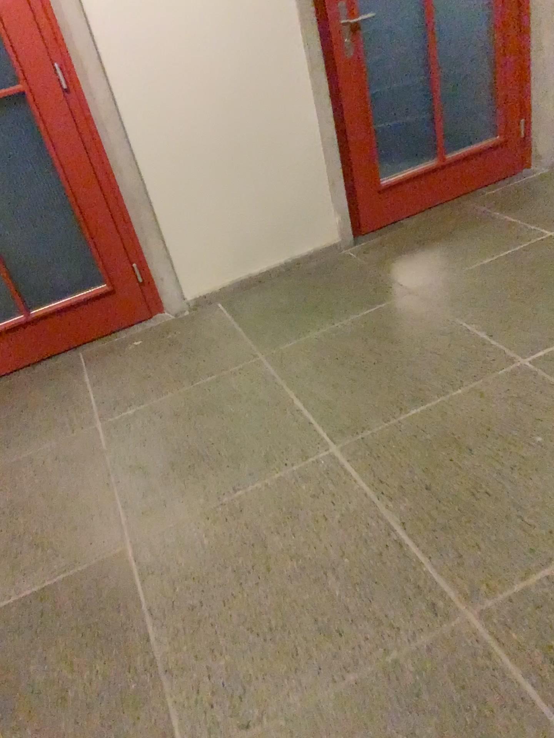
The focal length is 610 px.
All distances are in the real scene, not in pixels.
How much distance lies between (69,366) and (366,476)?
1.60 metres

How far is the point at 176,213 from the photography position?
279 centimetres

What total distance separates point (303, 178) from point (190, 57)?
0.75 meters

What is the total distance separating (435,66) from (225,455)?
7.31ft

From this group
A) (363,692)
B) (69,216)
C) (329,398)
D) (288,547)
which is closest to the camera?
(363,692)

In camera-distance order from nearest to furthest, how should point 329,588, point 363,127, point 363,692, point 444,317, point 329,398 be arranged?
point 363,692 → point 329,588 → point 329,398 → point 444,317 → point 363,127

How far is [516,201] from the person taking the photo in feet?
10.5

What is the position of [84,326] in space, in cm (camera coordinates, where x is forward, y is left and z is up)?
(291, 91, 17)

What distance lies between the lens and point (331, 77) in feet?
9.36

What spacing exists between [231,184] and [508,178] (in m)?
1.65

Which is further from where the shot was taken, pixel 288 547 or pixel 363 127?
pixel 363 127

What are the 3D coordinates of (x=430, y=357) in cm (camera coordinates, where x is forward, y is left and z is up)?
(224, -56, 1)

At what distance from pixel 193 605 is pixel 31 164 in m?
1.94

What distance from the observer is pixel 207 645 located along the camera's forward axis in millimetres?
1479

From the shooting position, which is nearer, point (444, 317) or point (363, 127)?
point (444, 317)

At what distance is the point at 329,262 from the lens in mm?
3064

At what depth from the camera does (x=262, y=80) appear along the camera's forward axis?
8.82ft

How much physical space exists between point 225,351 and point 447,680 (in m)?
1.61

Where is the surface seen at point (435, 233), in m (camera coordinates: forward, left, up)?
(3.08, -0.81, 0.64)

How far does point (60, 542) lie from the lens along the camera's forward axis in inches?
74.3

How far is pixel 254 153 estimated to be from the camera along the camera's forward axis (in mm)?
2814

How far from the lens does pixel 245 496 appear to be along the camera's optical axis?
187 centimetres

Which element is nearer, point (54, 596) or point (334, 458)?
point (54, 596)
